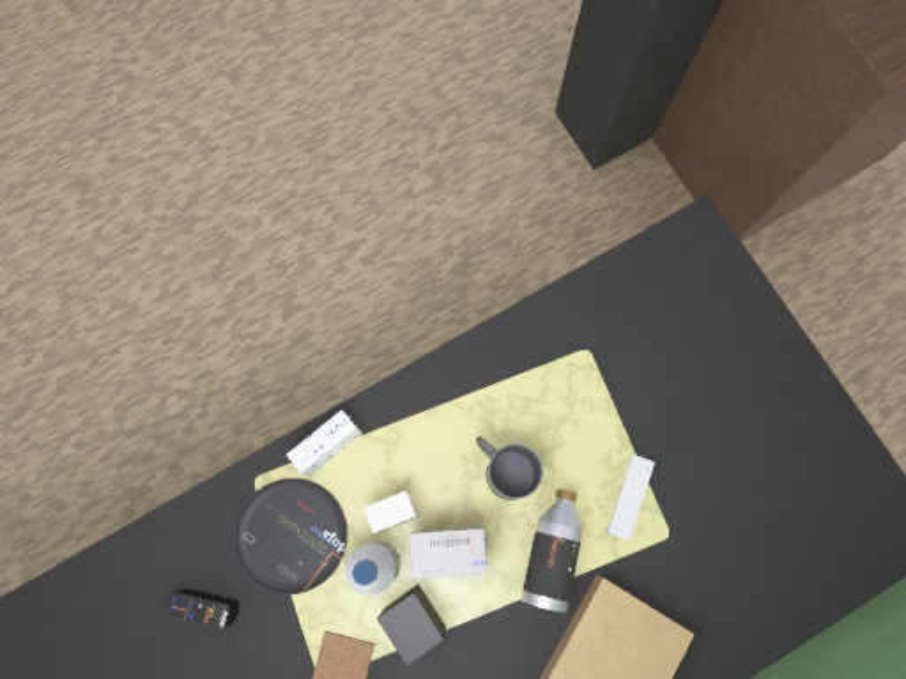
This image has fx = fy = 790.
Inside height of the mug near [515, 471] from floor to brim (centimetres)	10.0 centimeters
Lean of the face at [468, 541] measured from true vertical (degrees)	90°
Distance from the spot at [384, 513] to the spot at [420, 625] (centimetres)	15.1 centimeters
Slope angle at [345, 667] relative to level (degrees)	0°
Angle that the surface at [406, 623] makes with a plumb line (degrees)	90°
